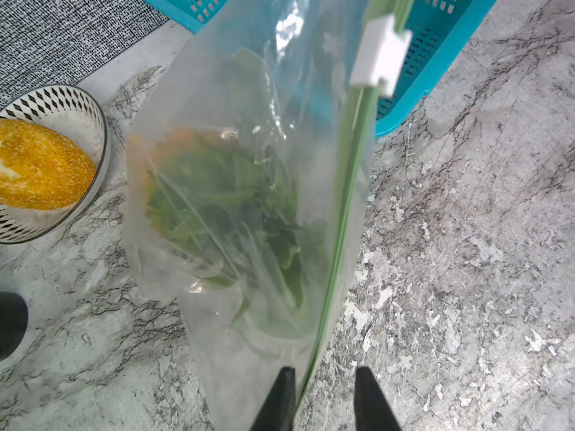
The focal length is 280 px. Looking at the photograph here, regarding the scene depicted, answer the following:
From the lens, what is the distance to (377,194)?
11.99 inches

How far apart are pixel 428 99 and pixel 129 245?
0.388m

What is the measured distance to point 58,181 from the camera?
36.2cm

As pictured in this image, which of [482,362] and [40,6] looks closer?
[482,362]

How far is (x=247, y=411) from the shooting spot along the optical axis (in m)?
0.286

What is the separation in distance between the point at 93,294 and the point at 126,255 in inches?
2.15

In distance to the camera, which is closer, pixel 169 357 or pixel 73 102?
pixel 169 357

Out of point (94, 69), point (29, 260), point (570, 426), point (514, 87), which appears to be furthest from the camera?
point (94, 69)

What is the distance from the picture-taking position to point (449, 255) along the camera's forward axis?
0.893 feet

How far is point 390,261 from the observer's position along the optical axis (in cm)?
28.5

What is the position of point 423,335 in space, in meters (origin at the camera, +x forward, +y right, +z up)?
(0.261, 0.135, -0.111)

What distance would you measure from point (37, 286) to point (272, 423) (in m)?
0.432

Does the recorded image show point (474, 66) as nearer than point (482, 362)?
No

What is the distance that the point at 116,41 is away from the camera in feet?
1.547

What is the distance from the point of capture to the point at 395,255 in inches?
11.22

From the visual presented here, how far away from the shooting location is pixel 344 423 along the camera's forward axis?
0.855ft

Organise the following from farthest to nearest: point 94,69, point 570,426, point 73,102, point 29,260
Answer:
point 94,69, point 73,102, point 29,260, point 570,426

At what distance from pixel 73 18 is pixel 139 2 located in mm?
91

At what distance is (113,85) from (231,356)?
0.391 meters

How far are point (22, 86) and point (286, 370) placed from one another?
0.596 meters

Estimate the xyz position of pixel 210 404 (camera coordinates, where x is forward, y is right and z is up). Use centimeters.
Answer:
(29.6, -7.7, -18.2)

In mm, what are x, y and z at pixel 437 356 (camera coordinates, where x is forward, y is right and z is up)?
(254, 145, -128)

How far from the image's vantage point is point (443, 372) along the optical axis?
0.249m
